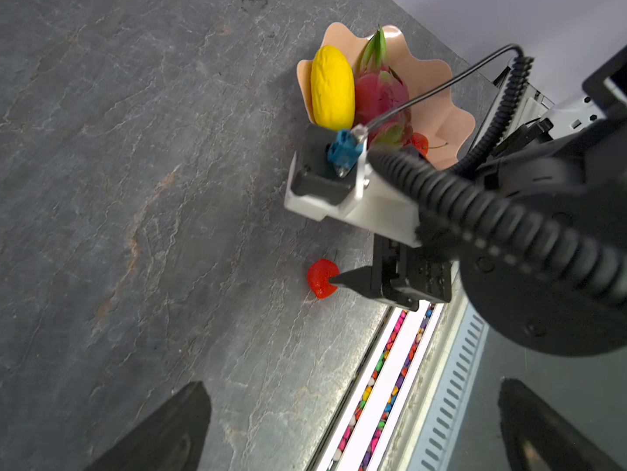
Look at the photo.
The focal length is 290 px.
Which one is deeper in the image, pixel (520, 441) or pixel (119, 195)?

pixel (119, 195)

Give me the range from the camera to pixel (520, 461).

0.077 m

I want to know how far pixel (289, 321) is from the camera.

0.334 m

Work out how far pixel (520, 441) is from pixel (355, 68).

0.452 m

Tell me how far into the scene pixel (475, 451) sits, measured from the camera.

0.327 m

